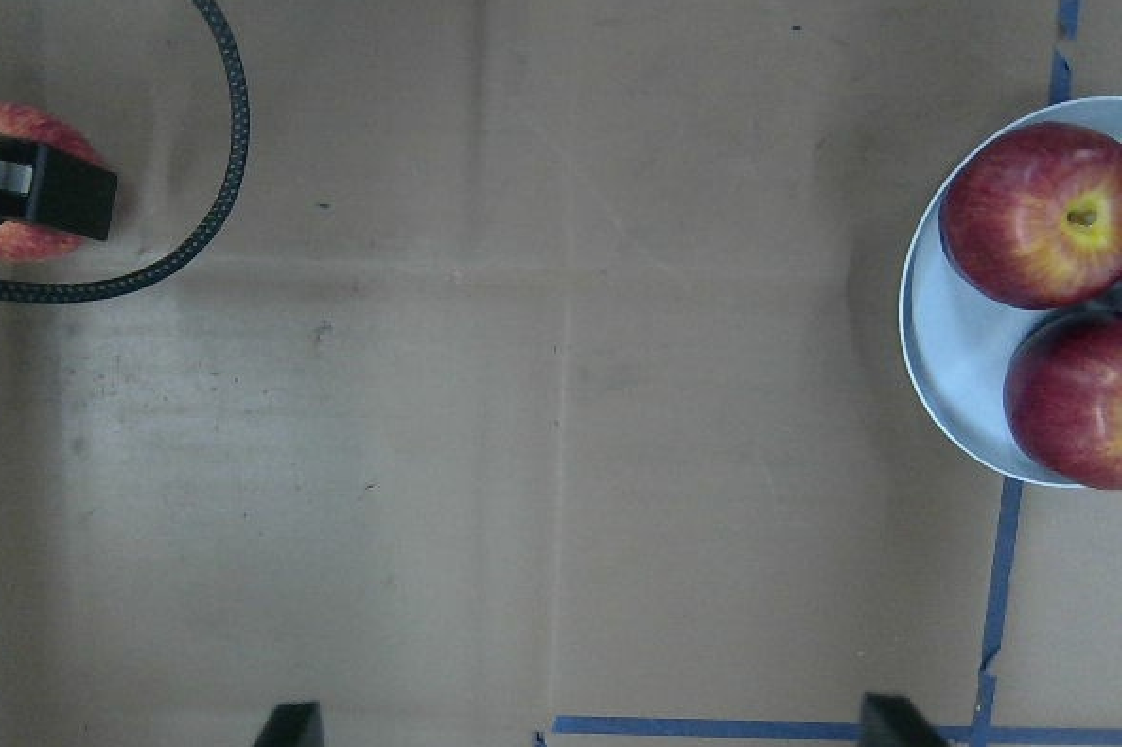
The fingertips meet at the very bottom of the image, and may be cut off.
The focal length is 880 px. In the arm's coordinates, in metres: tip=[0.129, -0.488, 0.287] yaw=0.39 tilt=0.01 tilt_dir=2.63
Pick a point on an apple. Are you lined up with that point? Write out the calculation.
Apple: pixel (1032, 208)
Going straight down, the gripper lands at: (549, 458)
Offset right in the image ≈ 0.196 m
Offset up in the image ≈ 0.111 m
Image right, in the arm's axes = (cos(yaw), sin(yaw)) = (cos(0.39), sin(0.39)) = (0.925, 0.380)
Image up, in the arm's axes = (-sin(yaw), cos(yaw)) = (-0.380, 0.925)
Move = offset right * image right + offset up * image up = 0.196 * (0.925, 0.380) + 0.111 * (-0.380, 0.925) = (0.139, 0.177) m
New position = tip + move = (0.129, -0.488) + (0.139, 0.177) = (0.268, -0.311) m
Length of the move = sqrt(0.139^2 + 0.177^2) = 0.225 m
Lined up (within 0.02 m)? 0.225 >= 0.02, so no
